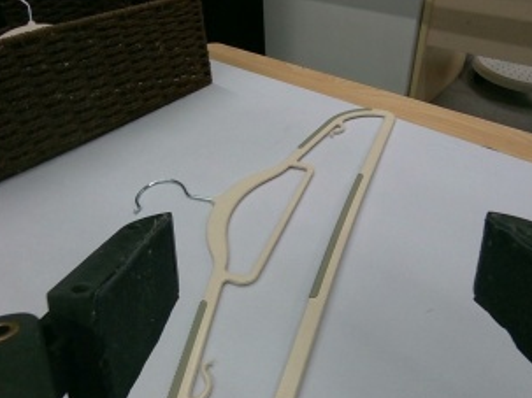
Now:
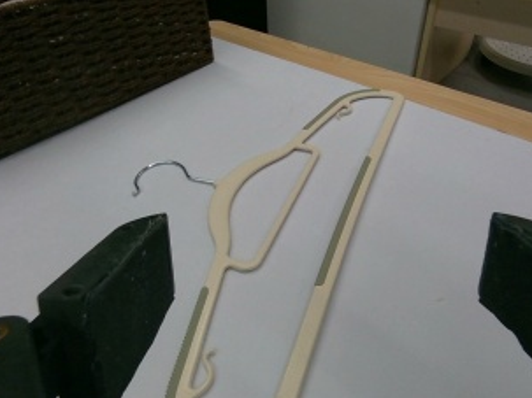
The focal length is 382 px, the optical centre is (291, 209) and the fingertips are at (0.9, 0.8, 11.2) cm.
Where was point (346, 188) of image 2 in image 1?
[339, 204]
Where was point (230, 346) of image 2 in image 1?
[228, 357]
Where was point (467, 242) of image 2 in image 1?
[457, 254]
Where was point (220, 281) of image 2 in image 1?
[218, 295]
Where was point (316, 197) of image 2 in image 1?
[311, 212]
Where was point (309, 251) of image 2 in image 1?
[304, 265]
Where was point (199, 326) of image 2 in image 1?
[198, 338]
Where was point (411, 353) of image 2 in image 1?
[404, 360]
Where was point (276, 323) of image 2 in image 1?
[272, 334]
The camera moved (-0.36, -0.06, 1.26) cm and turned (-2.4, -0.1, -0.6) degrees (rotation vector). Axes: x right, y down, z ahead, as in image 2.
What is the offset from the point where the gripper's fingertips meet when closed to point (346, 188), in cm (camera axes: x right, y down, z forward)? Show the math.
Same point in image 1: (339, 204)
Lens distortion: small
Without the rotation = (339, 204) rotated by (2.4, 0.1, 0.6) degrees = (340, 188)
Shift in x = 340 - 346 = -6 px, too small to triangulate
Estimated depth ≈ 32.9 cm
Right of the camera = (x - centre x) × depth / focal length = (346 - 291) × 32.9 / 382 = 4.7 cm
Down from the camera = (y - centre y) × depth / focal length = (188 - 209) × 32.9 / 382 = -1.8 cm
Offset = (right, down, depth) - fingertips = (4.7, -1.8, 32.9) - (0.9, 0.8, 11.2) = (3.8, -2.6, 21.7) cm
Would closing now pinch that exact spot? no
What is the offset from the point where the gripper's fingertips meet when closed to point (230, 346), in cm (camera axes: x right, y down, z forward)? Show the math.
Same point in image 1: (228, 357)
Lens distortion: small
Without the rotation = (228, 357) rotated by (2.4, 0.1, 0.6) degrees = (228, 338)
Shift in y = 338 - 346 = -8 px, too small to triangulate
Estimated depth ≈ 23.2 cm
Right of the camera = (x - centre x) × depth / focal length = (230 - 291) × 23.2 / 382 = -3.7 cm
Down from the camera = (y - centre y) × depth / focal length = (346 - 209) × 23.2 / 382 = 8.3 cm
Offset = (right, down, depth) - fingertips = (-3.7, 8.3, 23.2) - (0.9, 0.8, 11.2) = (-4.6, 7.5, 12.0) cm
Would closing now pinch that exact spot? no
